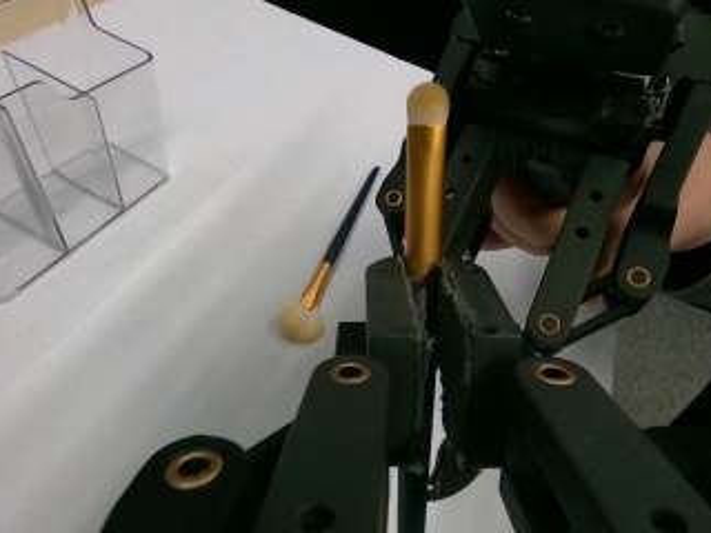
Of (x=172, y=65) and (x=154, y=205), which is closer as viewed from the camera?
(x=154, y=205)

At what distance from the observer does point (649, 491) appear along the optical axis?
0.045 meters

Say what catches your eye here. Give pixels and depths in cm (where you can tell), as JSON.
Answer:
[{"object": "gold-handled brush", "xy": [423, 189], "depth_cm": 9.0}, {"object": "clear organizer", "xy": [18, 167]}]

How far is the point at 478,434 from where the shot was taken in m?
0.075

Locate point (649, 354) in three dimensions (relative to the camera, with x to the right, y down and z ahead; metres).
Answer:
(0.736, 0.220, 1.162)

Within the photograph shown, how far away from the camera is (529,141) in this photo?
14.1cm

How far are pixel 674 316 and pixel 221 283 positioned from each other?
4.443ft

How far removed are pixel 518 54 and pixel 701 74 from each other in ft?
0.150

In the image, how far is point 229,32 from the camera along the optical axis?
0.452 metres

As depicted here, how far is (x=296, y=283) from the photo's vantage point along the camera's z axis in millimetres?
296

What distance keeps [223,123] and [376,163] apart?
0.121 m

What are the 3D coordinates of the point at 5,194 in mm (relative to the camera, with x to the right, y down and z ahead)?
(-161, -33, 229)

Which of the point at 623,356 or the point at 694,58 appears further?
the point at 623,356

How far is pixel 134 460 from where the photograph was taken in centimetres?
22.2

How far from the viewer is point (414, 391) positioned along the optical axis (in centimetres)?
7.7

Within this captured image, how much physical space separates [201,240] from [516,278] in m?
0.211

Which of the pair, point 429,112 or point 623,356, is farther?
point 623,356

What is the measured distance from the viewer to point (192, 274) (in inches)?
11.29
